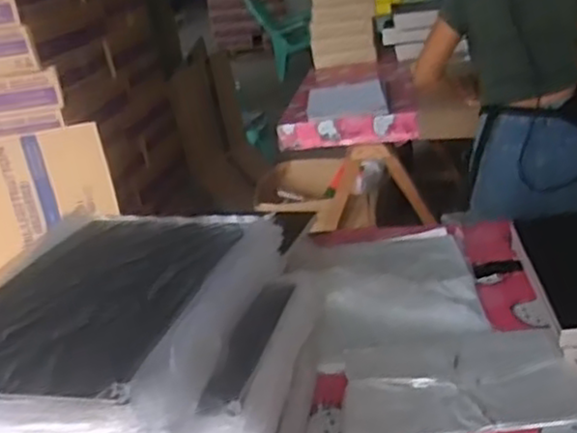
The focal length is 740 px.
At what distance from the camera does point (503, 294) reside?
4.058 feet

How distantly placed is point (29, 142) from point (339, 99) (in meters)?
1.142

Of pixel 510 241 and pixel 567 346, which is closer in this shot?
pixel 567 346

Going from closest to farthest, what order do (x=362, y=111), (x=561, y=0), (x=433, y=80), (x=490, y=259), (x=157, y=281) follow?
(x=157, y=281)
(x=490, y=259)
(x=561, y=0)
(x=433, y=80)
(x=362, y=111)

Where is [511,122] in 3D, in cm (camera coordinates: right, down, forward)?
(61.7, -26.0, 198.4)

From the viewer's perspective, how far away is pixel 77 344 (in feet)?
2.497

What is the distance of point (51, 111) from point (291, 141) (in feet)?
2.857

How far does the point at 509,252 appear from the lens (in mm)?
1364

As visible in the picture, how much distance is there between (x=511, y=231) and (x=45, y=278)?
85.9cm

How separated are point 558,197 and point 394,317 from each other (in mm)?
1069

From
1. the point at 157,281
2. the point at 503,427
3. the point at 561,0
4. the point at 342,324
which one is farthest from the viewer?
the point at 561,0

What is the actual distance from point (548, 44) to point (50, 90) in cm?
169.6

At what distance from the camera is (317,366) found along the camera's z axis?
1091mm

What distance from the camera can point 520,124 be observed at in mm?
1970

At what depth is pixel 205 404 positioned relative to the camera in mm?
737

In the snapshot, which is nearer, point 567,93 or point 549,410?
point 549,410

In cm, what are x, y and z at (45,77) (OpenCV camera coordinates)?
(-83.6, -48.3, 268.2)

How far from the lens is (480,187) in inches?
84.35

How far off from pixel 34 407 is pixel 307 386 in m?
0.427

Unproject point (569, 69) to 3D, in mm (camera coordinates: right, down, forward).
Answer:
(759, -398, 1927)

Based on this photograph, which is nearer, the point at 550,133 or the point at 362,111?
the point at 550,133

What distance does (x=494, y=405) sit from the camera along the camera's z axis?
94.5 centimetres

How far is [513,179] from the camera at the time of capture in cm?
202.0
